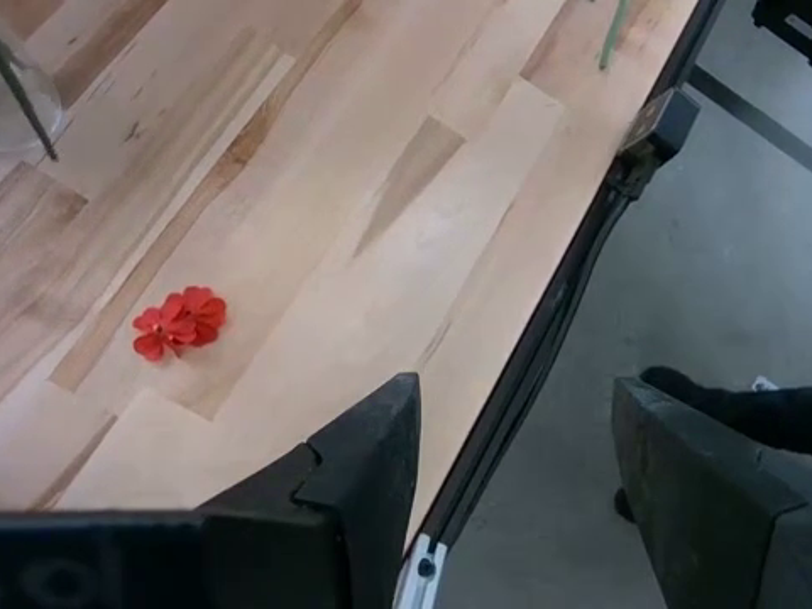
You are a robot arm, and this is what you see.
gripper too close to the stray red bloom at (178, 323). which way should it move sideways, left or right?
right
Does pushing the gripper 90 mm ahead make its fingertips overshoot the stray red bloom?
no
